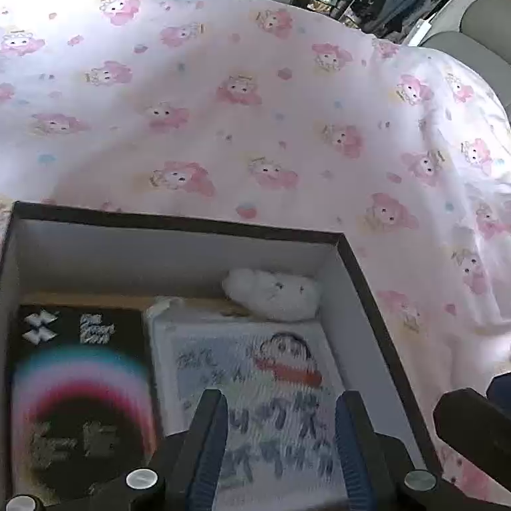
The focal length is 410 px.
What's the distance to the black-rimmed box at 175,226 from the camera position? 316 millimeters
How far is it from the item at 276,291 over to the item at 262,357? 62 millimeters
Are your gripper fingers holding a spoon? No, they aren't
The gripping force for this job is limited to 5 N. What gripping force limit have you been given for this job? 5 N
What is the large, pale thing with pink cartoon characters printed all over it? A sheet of printed fabric
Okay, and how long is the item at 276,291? 95 millimeters
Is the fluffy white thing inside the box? Yes, the fluffy white thing is inside the box, near its back wall.
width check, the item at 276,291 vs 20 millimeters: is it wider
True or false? true
